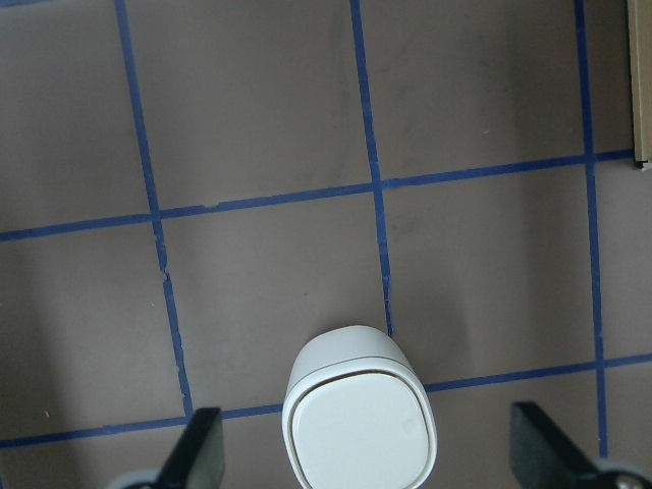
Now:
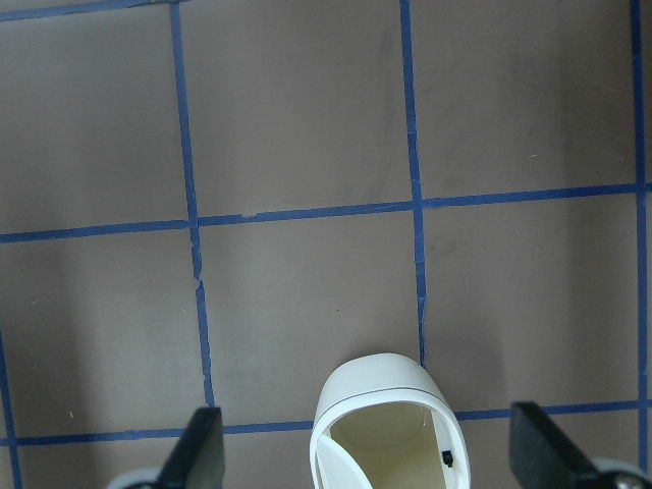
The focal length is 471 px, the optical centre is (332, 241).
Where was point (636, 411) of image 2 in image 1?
[594, 371]
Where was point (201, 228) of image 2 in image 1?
[163, 221]
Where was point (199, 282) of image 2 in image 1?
[165, 275]
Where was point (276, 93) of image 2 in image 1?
[230, 81]
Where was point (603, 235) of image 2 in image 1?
[556, 206]
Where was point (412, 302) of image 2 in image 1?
[377, 281]
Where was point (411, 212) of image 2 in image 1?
[371, 193]
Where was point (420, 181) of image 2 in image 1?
[378, 163]
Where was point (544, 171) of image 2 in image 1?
[497, 147]
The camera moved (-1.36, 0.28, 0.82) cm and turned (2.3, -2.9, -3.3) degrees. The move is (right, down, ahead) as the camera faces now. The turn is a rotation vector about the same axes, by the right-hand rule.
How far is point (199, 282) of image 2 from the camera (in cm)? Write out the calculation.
Same point in image 1: (165, 275)
Lens distortion: small
With the camera's turn undone = (165, 275) rotated by (-2.3, 2.9, 3.3) degrees = (189, 284)
Shift in x = 189 − 199 = -10 px
Pixels from centre = 189 − 332 = -143 px
Depth = (focal length × move right − pixels from centre × move ahead) / shift = (471 × (-1.36) − (-143) × 0.82) / (-10) = (-640.56 − (-117.26)) / (-10) = -523.3 / (-10) = 52.3 cm
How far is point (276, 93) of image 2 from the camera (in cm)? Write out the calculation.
Same point in image 1: (230, 81)
Lens distortion: small
With the camera's turn undone = (230, 81) rotated by (-2.3, 2.9, 3.3) degrees = (264, 98)
Shift in x = 264 − 276 = -12 px
Pixels from centre = 264 − 332 = -68 px
Depth = (focal length × move right − pixels from centre × move ahead) / shift = (471 × (-1.36) − (-68) × 0.82) / (-12) = (-640.56 − (-55.76)) / (-12) = -584.8 / (-12) = 48.7 cm
